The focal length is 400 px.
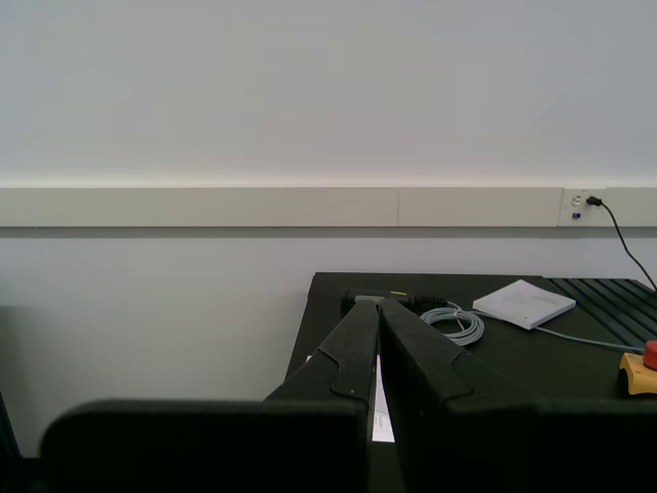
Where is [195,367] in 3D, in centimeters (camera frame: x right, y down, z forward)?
(-47.7, 39.8, 132.9)

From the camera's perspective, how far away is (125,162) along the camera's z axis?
3.735ft

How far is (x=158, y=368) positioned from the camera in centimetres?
133.3

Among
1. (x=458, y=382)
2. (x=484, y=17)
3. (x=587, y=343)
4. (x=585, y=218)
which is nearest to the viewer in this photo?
(x=458, y=382)

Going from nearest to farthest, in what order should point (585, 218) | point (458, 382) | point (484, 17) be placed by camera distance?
point (458, 382), point (484, 17), point (585, 218)

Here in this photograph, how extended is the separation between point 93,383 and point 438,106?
4.699 feet

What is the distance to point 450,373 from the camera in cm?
6.5

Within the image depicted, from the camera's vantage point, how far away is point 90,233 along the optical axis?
1.197 meters

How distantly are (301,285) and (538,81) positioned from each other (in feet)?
2.910

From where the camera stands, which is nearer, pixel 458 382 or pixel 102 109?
pixel 458 382

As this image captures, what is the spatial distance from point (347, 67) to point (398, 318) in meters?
1.089

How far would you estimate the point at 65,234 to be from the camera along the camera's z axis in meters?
1.200

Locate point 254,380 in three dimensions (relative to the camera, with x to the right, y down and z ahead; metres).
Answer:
(-0.285, 0.448, 1.347)

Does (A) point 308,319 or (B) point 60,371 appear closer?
(A) point 308,319

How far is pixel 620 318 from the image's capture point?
0.946m

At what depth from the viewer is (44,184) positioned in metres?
1.160

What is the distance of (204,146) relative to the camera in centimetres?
112.2

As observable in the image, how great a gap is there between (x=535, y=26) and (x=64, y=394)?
73.40 inches

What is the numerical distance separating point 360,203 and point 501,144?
434mm

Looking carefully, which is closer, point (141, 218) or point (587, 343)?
point (587, 343)

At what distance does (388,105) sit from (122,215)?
82.0 centimetres

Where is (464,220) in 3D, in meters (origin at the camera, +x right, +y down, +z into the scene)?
(0.373, -0.081, 1.190)

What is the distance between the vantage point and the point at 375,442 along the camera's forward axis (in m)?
0.577
